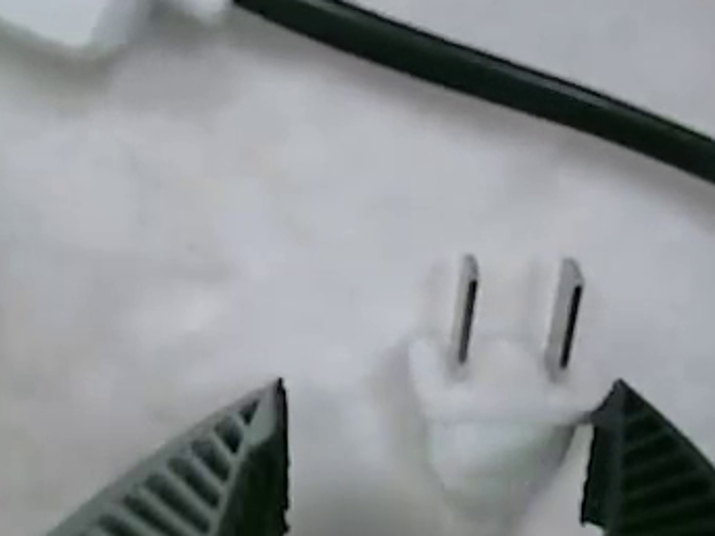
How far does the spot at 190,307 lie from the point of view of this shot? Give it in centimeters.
I'd estimate 12.8 cm.
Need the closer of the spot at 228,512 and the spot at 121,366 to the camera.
The spot at 228,512 is closest.
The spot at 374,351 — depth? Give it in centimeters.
Approximately 13.1 cm.
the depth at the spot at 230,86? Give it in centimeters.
I'd say 11.3 cm.
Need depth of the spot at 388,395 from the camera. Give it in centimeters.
13.5 cm or so.
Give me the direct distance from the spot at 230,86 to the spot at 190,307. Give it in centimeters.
They're about 3.2 cm apart.
